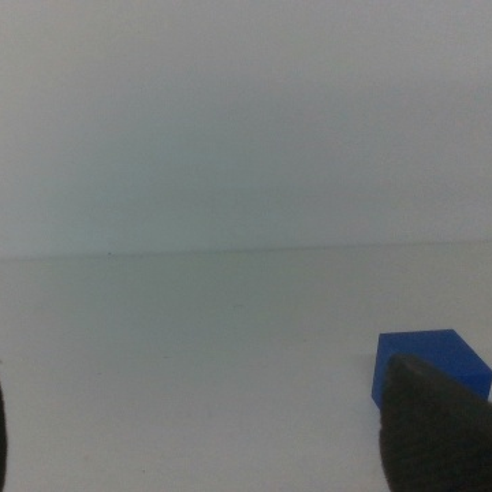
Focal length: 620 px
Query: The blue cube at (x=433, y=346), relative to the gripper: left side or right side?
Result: right
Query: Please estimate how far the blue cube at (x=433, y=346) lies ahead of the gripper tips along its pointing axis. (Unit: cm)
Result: approx. 24.0 centimeters
